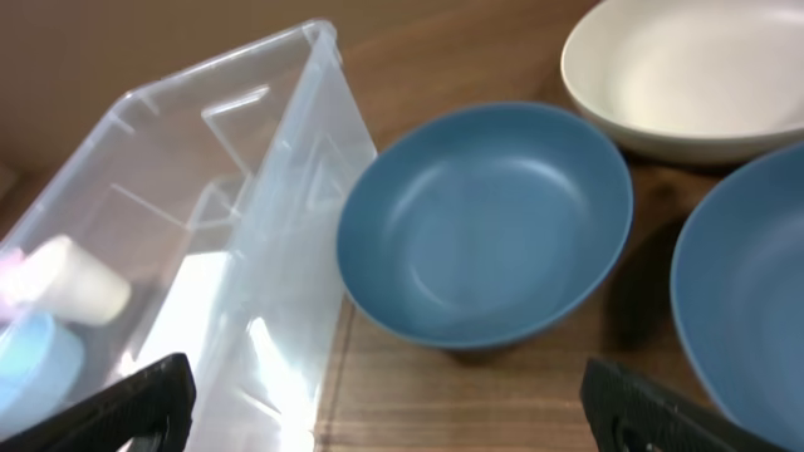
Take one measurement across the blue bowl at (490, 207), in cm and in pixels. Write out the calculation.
True size ≈ 19.6 cm
Edges: (345, 284), (626, 167)
Size in pixels = √((626 − 345)² + (284 − 167)²) = 304 px
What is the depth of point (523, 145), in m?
0.331
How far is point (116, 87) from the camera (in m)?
0.693
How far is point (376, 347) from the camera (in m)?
0.293
